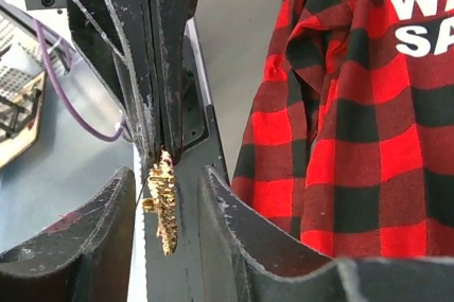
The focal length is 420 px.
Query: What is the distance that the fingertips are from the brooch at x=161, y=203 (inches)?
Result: 0.6 in.
